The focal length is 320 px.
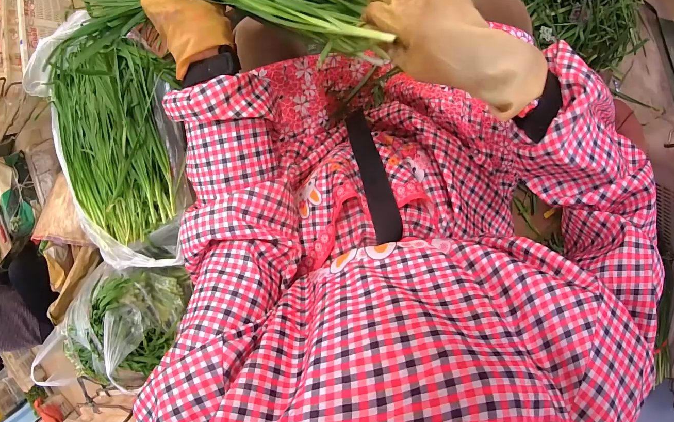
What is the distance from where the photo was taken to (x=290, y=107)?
39.7cm

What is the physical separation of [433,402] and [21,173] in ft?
5.160

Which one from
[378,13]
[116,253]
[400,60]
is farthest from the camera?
[116,253]

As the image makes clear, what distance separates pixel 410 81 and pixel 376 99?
0.093 meters

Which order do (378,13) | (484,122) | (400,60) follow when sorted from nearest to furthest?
(378,13) < (400,60) < (484,122)

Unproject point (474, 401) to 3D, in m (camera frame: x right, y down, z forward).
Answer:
(0.068, 0.087, 0.119)

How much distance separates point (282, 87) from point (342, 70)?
0.450ft

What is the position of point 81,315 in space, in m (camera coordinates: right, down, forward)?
(-0.691, 0.300, 0.630)

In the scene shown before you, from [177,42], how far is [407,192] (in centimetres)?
27.5

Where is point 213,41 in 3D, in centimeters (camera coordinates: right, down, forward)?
(-10.6, -15.6, 24.2)

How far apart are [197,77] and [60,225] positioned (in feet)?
3.249

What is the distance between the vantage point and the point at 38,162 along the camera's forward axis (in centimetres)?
90.9

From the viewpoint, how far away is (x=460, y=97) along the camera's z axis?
0.362 metres

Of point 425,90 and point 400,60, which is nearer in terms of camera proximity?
point 400,60

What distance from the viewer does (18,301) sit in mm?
851

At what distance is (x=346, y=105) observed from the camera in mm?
500

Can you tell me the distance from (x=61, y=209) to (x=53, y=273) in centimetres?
29.9

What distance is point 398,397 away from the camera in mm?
137

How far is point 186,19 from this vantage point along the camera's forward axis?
23.1cm

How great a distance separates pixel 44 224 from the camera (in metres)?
0.852

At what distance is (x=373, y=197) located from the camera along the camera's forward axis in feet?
1.161

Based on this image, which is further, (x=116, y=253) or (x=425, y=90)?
(x=116, y=253)
